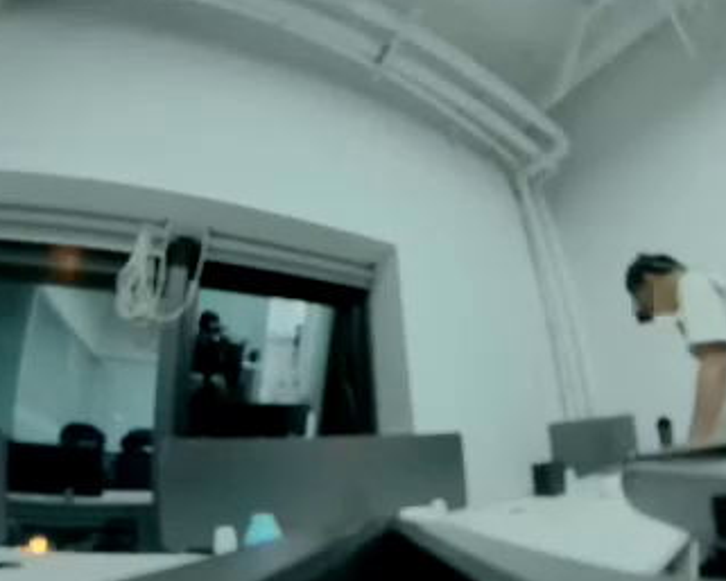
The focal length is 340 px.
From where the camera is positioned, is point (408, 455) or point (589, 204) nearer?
point (408, 455)

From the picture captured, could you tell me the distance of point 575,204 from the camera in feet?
7.104

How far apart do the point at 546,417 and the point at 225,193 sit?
67.83 inches

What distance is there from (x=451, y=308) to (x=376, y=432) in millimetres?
614

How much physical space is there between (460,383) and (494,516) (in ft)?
1.884

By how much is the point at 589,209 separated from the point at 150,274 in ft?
8.194

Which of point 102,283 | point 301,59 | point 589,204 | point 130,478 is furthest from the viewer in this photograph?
point 589,204

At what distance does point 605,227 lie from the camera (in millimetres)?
1925

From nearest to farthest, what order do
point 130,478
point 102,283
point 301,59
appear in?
point 130,478 → point 102,283 → point 301,59

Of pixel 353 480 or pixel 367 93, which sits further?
pixel 367 93

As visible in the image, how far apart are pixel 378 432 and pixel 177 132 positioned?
1.385 meters

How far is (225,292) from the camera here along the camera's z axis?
57.46 inches

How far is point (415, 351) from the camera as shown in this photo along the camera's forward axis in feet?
4.031

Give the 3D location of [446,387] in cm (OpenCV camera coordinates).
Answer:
(31.9, 36.6, 122.9)

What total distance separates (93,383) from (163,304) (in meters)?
0.422

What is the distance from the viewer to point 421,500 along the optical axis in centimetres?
78.8

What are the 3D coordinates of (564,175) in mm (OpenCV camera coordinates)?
(1474, -912, 2303)

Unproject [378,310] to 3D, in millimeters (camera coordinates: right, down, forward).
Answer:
(67, 85, 1452)

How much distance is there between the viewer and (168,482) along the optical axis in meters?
0.591

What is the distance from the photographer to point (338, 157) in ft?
4.957

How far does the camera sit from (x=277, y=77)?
1.580m

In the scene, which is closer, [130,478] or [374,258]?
[130,478]

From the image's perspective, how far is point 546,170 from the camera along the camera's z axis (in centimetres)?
230.9
